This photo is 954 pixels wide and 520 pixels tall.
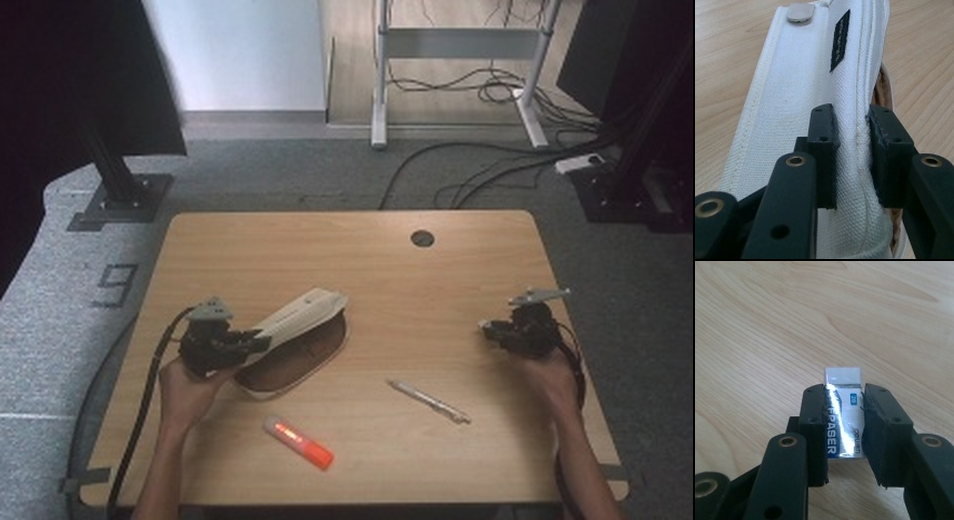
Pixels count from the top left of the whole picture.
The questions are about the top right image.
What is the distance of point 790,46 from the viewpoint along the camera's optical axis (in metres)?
0.226

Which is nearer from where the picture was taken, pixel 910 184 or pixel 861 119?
pixel 910 184

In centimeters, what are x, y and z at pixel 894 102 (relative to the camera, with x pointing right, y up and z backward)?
(6.7, 2.5, -22.5)

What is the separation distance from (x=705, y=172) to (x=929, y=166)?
14.6cm

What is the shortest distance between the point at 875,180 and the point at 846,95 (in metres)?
0.045

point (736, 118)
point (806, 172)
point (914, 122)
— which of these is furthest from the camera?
point (914, 122)

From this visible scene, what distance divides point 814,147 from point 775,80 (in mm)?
135

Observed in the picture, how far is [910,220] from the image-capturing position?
0.075m

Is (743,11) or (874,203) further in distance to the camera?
(743,11)

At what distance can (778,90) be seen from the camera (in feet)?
0.650

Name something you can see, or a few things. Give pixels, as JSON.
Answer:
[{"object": "white fabric", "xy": [821, 68]}]

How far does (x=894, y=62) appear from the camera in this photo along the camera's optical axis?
0.843 feet

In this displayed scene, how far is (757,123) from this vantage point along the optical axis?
0.183m

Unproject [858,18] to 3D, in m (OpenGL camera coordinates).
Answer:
(0.022, 0.070, -0.150)

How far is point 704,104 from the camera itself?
19.2cm

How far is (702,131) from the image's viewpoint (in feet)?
0.590

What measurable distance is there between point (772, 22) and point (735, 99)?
9.6cm

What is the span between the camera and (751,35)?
9.55 inches
